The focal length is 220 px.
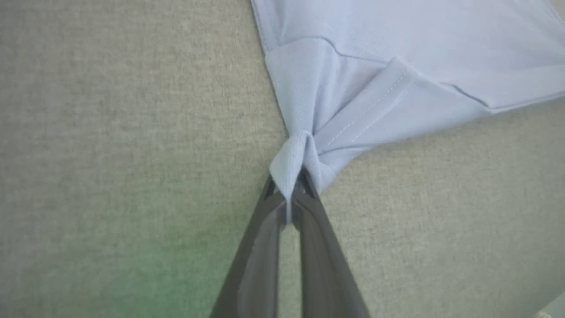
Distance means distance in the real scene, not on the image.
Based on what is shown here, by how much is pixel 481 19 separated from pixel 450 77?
91 millimetres

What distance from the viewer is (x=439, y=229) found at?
132mm

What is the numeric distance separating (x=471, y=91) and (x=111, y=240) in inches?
9.37

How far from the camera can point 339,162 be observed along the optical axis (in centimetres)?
11.7

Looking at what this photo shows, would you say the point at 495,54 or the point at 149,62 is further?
the point at 495,54

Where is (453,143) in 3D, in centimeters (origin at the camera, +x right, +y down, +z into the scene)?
(11.9, -0.5, 14.5)

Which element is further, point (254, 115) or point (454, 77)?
point (454, 77)

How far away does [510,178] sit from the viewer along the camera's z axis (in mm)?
158

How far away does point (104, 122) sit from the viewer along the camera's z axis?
0.10 m

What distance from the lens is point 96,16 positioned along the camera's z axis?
0.10 metres

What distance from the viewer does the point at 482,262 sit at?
0.14 meters

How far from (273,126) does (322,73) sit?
4.2cm

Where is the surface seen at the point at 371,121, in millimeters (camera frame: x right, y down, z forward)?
(52, -17, 123)

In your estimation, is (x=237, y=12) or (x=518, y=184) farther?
(x=518, y=184)

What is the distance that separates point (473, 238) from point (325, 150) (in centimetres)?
12.6

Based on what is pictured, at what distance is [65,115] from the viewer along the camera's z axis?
9.1 centimetres

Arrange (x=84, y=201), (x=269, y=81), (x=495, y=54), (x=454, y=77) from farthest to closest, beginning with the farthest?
(x=495, y=54), (x=454, y=77), (x=269, y=81), (x=84, y=201)

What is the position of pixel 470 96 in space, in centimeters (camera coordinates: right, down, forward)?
(13.8, -4.0, 15.2)

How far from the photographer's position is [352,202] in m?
0.12

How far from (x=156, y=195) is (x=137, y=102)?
0.146 ft

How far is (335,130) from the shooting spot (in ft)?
0.39

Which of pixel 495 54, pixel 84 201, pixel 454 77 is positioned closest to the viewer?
pixel 84 201

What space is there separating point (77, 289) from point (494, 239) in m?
0.24
